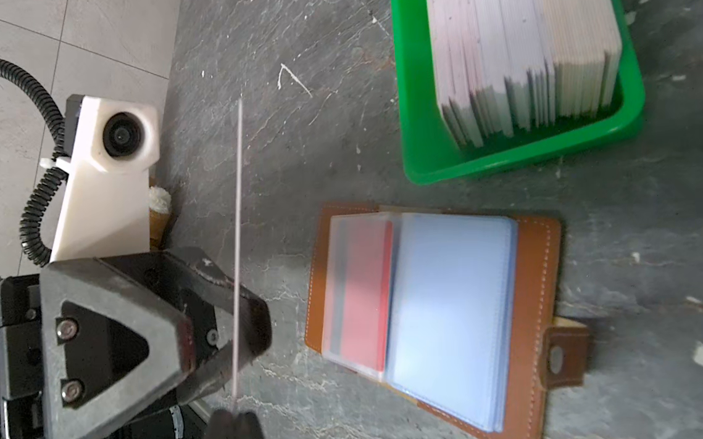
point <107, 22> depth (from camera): 65 centimetres
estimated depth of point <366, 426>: 28 centimetres
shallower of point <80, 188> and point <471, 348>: Point <80, 188>
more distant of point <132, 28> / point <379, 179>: Point <132, 28>
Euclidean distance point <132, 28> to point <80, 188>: 67 centimetres
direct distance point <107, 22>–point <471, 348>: 75 centimetres
